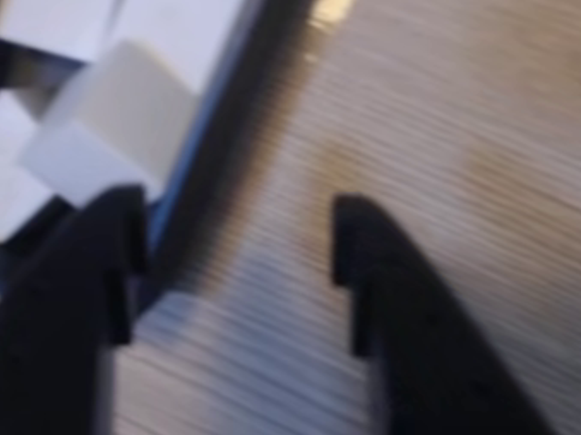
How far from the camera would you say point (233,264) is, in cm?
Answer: 18.1
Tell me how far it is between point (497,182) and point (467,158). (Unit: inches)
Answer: 0.4
